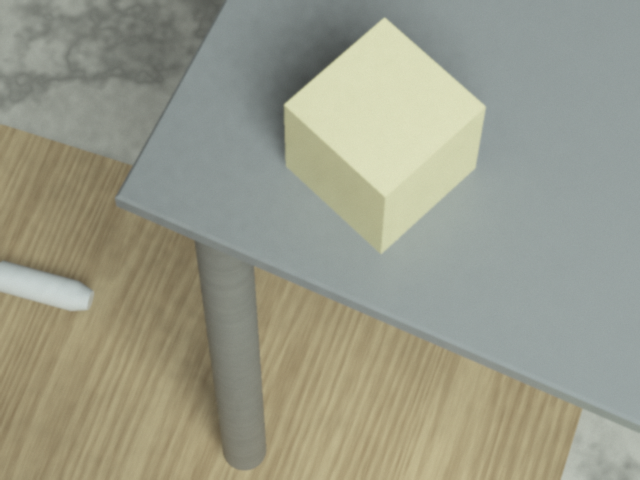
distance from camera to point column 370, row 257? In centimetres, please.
59.0

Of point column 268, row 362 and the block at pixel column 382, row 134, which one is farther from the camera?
point column 268, row 362

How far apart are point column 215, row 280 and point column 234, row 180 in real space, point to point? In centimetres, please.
6.4

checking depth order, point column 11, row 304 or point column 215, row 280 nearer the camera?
point column 215, row 280

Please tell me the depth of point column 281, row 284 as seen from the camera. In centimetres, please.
87.9

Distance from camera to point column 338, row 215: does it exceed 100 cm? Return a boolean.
False

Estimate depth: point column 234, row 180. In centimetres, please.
60.0

